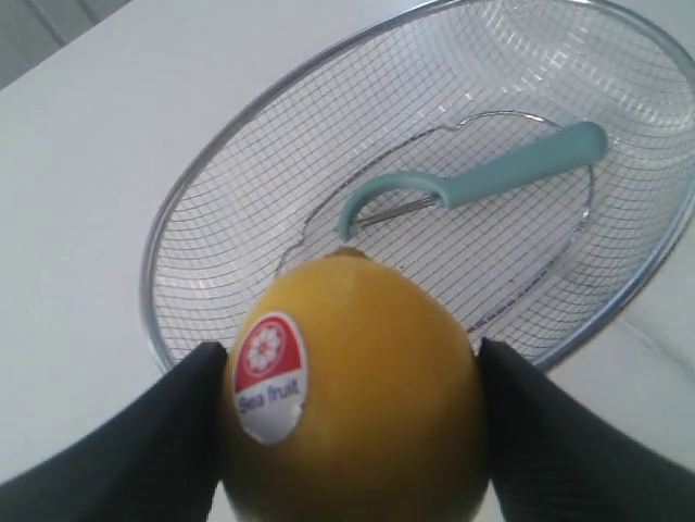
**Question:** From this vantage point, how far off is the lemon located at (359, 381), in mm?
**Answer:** Close to 91 millimetres.

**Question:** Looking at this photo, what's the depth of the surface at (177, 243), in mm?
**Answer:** The depth is 284 millimetres.

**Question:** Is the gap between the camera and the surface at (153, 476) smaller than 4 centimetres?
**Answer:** no

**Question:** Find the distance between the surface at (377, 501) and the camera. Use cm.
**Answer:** It's 8.7 centimetres away.

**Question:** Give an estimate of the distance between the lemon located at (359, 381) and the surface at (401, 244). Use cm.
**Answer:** approx 23.3 centimetres

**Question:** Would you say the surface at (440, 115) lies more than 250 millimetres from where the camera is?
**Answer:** yes

